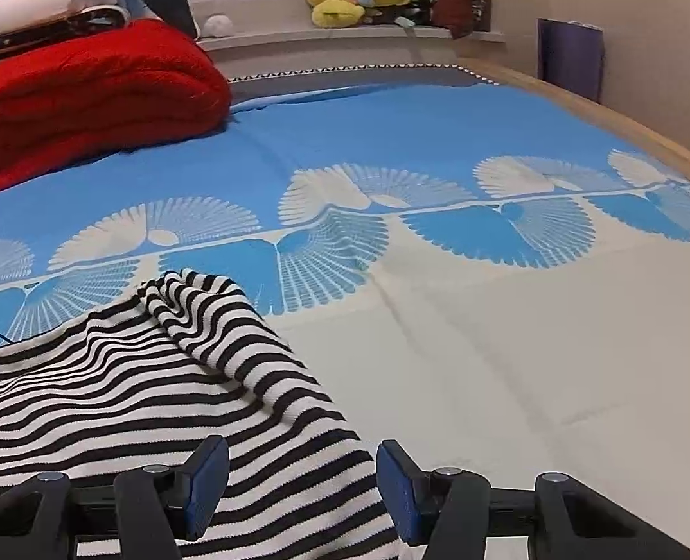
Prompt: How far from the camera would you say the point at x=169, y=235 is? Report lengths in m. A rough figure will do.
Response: Somewhere near 0.58m.

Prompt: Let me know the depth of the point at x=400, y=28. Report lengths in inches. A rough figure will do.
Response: The depth is 56in.

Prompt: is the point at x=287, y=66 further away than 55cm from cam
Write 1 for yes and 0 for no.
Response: 1

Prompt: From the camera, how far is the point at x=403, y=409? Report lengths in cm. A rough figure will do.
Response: 35cm, roughly.

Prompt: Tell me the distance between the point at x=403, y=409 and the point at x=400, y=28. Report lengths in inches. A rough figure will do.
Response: It's about 56in.

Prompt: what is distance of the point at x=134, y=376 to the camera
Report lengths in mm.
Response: I'd estimate 302mm.

